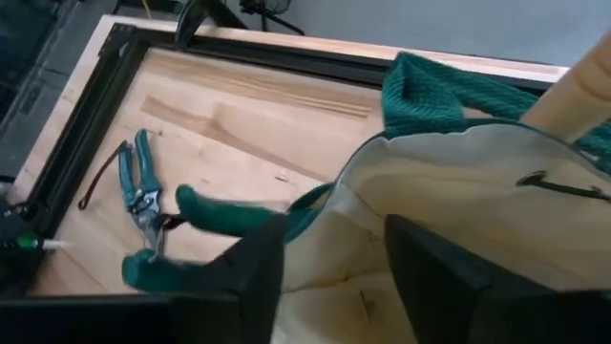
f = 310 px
Horizontal move in the image needed to bring the wooden handle at pixel 571,109 to the teal handle at pixel 151,185: left.
Pushing the teal handle at pixel 151,185 to the wooden handle at pixel 571,109 moves it, in depth from the camera, closer
best vertical move in the frame to get away from the wooden handle at pixel 571,109: down
Toward the teal handle at pixel 151,185, the wooden handle at pixel 571,109 must move in the image in this vertical direction: down.
